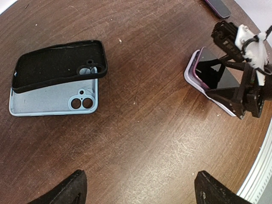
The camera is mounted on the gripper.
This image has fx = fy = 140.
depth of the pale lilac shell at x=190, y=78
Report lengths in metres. 0.235 metres
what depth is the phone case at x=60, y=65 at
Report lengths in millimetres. 186 millimetres
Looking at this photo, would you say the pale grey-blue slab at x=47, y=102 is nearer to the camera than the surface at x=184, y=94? Yes
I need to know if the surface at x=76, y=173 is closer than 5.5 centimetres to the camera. No
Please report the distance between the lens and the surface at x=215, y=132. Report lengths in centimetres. 24.5 centimetres
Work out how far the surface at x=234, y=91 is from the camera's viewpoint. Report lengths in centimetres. 17.2 centimetres
